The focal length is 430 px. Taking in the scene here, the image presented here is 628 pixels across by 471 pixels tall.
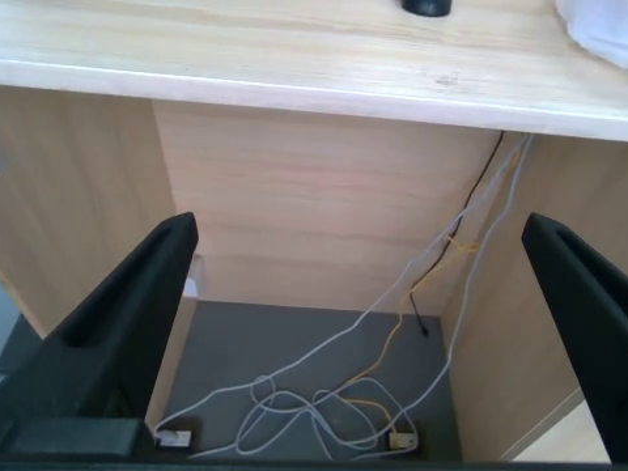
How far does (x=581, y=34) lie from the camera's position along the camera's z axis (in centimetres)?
40.3

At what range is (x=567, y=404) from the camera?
0.693 metres

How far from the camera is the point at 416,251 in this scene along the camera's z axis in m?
1.159

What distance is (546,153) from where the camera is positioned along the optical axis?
0.809m

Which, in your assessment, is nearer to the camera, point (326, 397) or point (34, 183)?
point (34, 183)

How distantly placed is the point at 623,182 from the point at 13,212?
808 mm

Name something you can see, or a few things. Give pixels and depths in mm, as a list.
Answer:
- counter (241,52): 334 mm

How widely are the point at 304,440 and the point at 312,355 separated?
234 mm

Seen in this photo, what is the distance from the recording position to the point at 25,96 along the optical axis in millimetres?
537

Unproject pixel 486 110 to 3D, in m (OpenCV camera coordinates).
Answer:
(0.120, -0.087, 0.298)

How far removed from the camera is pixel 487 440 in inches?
38.11

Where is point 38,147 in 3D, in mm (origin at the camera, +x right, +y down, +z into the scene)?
(-349, -112, 566)

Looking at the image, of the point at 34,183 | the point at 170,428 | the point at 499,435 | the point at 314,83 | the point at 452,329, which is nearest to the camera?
the point at 314,83

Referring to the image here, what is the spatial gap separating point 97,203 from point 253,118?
0.352 m

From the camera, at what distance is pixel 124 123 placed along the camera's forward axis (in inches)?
31.32

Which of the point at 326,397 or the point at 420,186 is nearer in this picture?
the point at 420,186

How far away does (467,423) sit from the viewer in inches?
42.55

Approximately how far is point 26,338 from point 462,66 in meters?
1.305
